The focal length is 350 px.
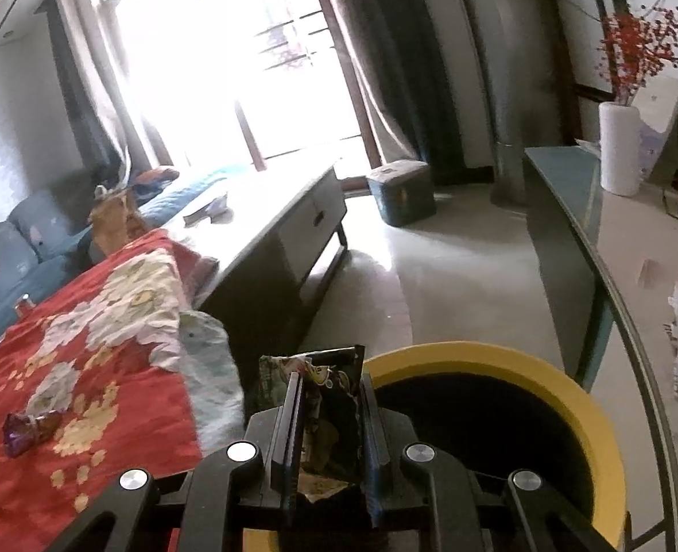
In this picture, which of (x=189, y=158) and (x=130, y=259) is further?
(x=189, y=158)

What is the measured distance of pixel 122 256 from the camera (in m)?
0.595

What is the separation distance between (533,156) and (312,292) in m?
0.844

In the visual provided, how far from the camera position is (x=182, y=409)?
24.2 cm

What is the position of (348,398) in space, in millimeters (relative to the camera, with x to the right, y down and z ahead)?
(3, 35, 96)

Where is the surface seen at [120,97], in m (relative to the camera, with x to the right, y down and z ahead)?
(-1.633, -1.384, 2.043)

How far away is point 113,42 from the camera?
1.868 m

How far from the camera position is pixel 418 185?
1.555 m

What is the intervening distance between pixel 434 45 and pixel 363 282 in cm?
121.2

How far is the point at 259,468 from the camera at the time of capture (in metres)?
0.071

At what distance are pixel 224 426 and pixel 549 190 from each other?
2.585 feet

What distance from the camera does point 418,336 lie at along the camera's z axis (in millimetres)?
1034

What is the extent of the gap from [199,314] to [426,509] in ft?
1.372

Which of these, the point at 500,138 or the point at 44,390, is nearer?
the point at 44,390

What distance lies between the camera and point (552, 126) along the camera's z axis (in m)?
1.236

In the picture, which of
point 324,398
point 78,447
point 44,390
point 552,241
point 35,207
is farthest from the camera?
point 35,207

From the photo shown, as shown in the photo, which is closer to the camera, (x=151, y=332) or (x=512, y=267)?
(x=151, y=332)

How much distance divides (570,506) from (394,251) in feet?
4.742

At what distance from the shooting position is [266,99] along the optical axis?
210.7 centimetres

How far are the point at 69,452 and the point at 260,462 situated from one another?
268 millimetres

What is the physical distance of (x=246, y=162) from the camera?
230.3 cm

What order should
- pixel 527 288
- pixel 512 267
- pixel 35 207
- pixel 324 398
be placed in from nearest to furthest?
pixel 324 398 < pixel 527 288 < pixel 512 267 < pixel 35 207

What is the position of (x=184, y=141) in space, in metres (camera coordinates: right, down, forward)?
(-1.171, -1.049, 2.386)
